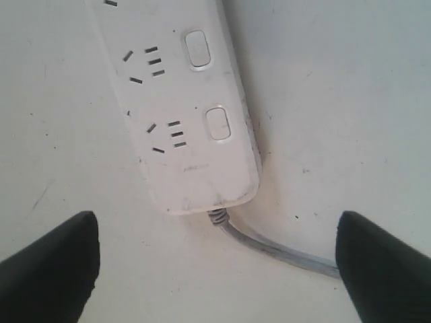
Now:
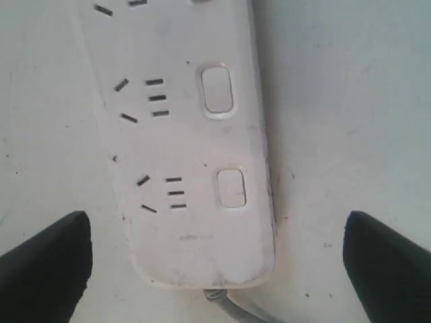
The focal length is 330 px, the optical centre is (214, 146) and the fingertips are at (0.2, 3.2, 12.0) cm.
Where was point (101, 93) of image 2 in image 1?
[113, 64]
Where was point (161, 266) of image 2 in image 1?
[172, 196]
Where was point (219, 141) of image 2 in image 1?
[203, 88]
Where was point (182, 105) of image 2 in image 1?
[174, 64]
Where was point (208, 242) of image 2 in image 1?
[205, 170]
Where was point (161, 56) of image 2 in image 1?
[154, 29]
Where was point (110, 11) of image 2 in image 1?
[115, 2]
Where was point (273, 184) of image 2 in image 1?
[255, 125]
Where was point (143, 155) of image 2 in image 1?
[149, 108]
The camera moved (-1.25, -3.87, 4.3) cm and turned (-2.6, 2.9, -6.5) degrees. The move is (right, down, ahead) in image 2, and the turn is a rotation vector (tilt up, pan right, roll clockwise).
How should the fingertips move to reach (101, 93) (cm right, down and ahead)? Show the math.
Same point in image 1: (113, 64)
Lens distortion: small
With the camera's turn undone = (113, 64) rotated by (2.6, -2.9, 6.5) degrees = (104, 34)
Parallax in y = 34 − 93 = -59 px
Pixels from centre = 34 − 146 = -112 px
Depth = (focal length × move down − pixels from centre × move ahead) / parallax = (330 × (-3.87) − (-112) × 4.3) / (-59) = (-1277.1 − (-481.6)) / (-59) = -795.5 / (-59) = 13.5 cm
Right of the camera = (x − centre x) × depth / focal length = (101 − 214) × 13.5 / 330 = -4.6 cm
Down from the camera = (y − centre y) × depth / focal length = (93 − 146) × 13.5 / 330 = -2.2 cm
From the fingertips = (right, down, depth) − fingertips = (-4.6, -2.2, 13.5) − (0.2, 3.2, 12.0) = (-4.8, -5.4, 1.5) cm
Would closing now pinch that exact spot? no
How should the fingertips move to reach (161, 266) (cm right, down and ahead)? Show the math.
Same point in image 1: (172, 196)
Lens distortion: small
With the camera's turn undone = (172, 196) rotated by (2.6, -2.9, 6.5) degrees = (151, 175)
Parallax in y = 175 − 266 = -91 px
Pixels from centre = 175 − 146 = 29 px
Depth = (focal length × move down − pixels from centre × move ahead) / parallax = (330 × (-3.87) − 29 × 4.3) / (-91) = (-1277.1 − 124.7) / (-91) = -1401.8 / (-91) = 15.4 cm
Right of the camera = (x − centre x) × depth / focal length = (161 − 214) × 15.4 / 330 = -2.5 cm
Down from the camera = (y − centre y) × depth / focal length = (266 − 146) × 15.4 / 330 = 5.6 cm
From the fingertips = (right, down, depth) − fingertips = (-2.5, 5.6, 15.4) − (0.2, 3.2, 12.0) = (-2.7, 2.4, 3.4) cm
Would closing now pinch that exact spot? no
